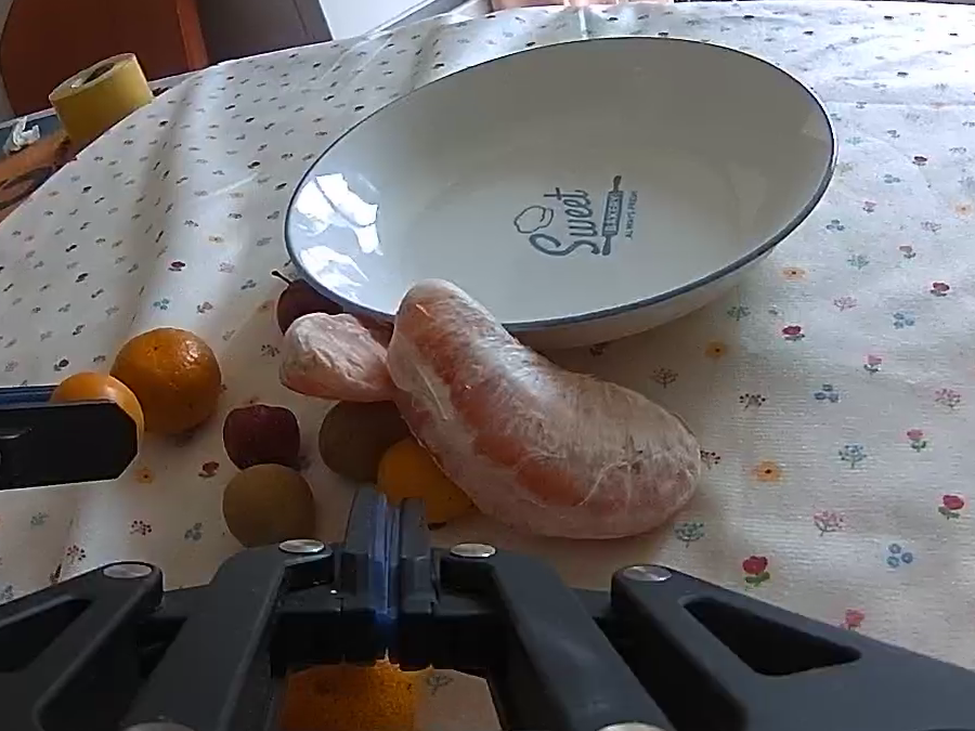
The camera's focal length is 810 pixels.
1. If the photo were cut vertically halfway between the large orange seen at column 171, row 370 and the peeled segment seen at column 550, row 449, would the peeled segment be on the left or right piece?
right
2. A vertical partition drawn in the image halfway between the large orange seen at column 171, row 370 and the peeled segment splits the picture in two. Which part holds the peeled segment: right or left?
right
